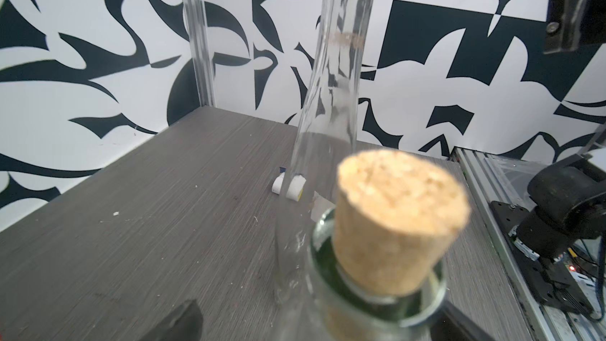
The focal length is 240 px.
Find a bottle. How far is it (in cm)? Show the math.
Location: (327, 129)
Edges: (297, 131), (355, 142)
Apparent size = √((355 - 297)² + (142 - 131)²) = 59 px
Physical size ≈ 4.3 cm
Depth = focal length · physical size / apparent size = 240 · 4.3 / 59 = 17.5 cm
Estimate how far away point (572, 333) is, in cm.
31.0
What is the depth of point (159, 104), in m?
0.574
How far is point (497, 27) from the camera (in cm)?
49.8
